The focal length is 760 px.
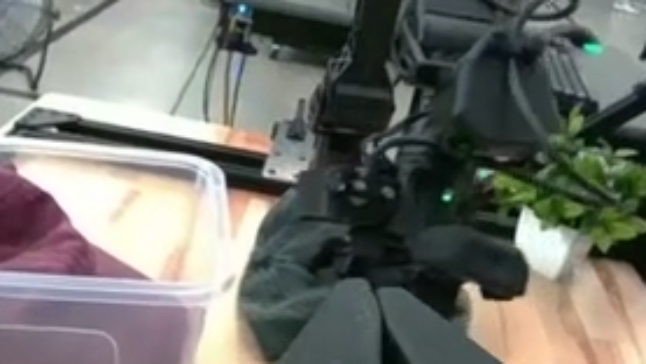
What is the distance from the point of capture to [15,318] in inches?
16.40

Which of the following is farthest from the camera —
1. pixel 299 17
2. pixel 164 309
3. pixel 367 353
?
pixel 299 17

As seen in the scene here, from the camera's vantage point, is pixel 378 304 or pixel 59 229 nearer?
pixel 378 304

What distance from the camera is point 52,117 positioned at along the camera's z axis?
884 mm

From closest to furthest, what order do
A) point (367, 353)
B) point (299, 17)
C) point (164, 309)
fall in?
point (367, 353)
point (164, 309)
point (299, 17)

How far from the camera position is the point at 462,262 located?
1.455 ft

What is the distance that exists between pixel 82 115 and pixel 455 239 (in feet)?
1.964

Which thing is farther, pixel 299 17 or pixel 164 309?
pixel 299 17

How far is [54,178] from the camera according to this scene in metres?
0.545

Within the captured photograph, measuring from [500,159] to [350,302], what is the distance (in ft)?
1.241

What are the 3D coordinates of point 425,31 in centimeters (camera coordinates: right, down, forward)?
(6.5, -9.5, 48.1)

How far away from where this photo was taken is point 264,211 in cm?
82.9

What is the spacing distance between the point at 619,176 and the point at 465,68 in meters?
0.427

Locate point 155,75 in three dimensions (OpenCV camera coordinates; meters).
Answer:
(-0.673, -0.425, 3.022)

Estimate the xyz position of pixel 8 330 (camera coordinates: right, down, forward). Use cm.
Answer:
(-17.7, 8.3, 42.0)

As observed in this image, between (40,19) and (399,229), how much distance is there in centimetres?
267.2

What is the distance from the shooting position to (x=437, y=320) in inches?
3.60

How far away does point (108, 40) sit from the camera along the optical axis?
325.3 centimetres

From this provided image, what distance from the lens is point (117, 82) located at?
2.904 meters

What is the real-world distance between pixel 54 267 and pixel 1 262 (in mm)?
36

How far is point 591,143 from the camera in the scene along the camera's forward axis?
34.24 inches

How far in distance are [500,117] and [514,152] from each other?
3.1cm

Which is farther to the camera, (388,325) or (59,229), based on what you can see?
(59,229)
